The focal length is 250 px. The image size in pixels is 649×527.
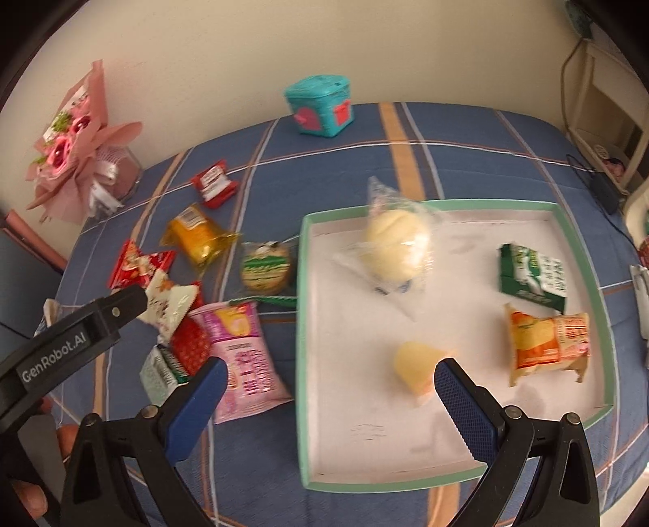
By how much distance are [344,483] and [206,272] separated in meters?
0.253

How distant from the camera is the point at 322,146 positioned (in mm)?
320

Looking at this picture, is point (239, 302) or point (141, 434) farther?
point (239, 302)

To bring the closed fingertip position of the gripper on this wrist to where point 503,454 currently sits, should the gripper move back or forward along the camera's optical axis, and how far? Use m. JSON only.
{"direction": "back", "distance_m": 0.085}

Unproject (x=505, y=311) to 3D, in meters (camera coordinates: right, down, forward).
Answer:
(0.156, 0.022, 0.180)

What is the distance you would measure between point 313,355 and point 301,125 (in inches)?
13.27

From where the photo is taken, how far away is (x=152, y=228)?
328mm

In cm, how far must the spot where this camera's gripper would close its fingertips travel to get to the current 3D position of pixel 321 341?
7.7

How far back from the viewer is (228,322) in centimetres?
19.1

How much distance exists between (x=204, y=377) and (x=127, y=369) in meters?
0.263

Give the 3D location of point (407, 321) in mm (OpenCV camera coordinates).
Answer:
(65, 30, 198)

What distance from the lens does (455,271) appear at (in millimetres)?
207

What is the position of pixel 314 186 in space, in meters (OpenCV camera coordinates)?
(-0.017, -0.119, 0.283)

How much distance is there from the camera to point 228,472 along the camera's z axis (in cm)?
16.6

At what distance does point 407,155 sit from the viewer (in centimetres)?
27.8

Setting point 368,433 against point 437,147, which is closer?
point 368,433

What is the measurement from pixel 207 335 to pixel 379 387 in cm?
14.3

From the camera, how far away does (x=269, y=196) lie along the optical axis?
0.291 meters

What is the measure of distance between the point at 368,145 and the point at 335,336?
25.8cm

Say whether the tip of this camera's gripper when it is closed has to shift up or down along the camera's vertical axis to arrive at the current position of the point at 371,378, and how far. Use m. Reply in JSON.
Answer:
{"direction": "down", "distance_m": 0.036}

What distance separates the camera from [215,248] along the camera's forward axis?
253 mm

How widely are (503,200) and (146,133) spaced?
71.6 centimetres

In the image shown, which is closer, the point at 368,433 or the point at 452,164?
the point at 368,433

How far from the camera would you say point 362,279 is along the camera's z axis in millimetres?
222

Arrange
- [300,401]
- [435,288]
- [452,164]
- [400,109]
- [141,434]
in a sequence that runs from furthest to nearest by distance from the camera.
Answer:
[400,109] → [452,164] → [435,288] → [300,401] → [141,434]

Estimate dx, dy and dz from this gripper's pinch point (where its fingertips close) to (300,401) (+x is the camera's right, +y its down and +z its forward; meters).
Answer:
(-0.021, 0.045, 0.033)

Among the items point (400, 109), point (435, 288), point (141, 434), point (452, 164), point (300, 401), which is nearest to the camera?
point (141, 434)
